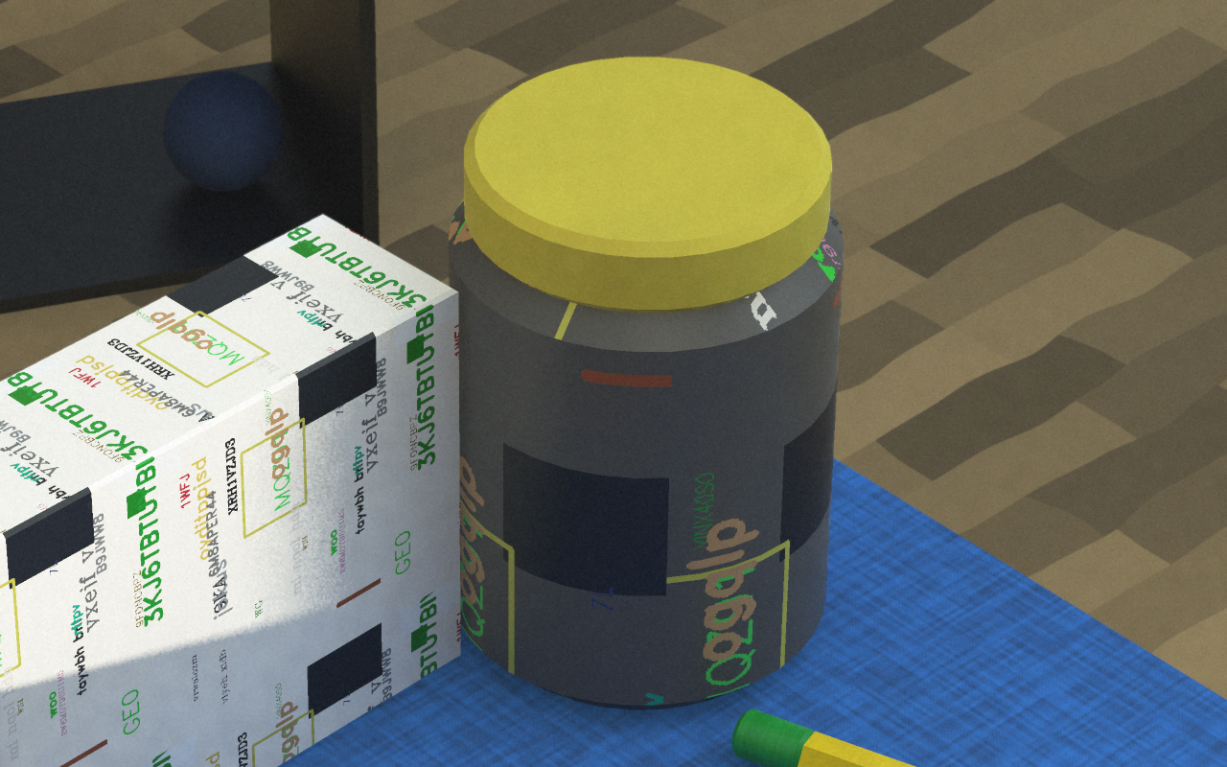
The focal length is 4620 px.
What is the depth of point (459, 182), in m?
2.603
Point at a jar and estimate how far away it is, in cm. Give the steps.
Location: (645, 380)
Opposite edges: (646, 57), (646, 708)
Apparent size = 708 - 57 = 651 px
Actual size: about 12.1 cm
Distance = focal length * actual size / apparent size = 4620 * 12.1 / 651 = 85.9 cm
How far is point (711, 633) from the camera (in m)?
0.852
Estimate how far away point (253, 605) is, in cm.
82.5
